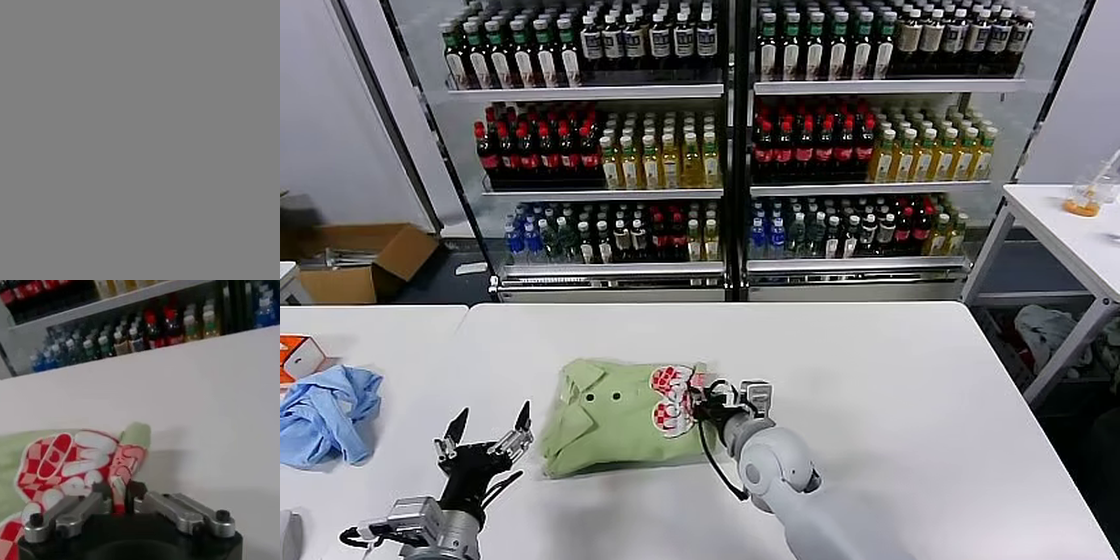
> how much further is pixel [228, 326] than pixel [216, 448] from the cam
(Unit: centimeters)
76 centimetres
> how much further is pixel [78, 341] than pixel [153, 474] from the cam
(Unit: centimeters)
105 centimetres
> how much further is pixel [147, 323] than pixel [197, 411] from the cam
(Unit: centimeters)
86 centimetres
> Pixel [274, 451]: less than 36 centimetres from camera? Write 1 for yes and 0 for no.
1
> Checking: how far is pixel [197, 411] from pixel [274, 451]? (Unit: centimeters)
8 centimetres
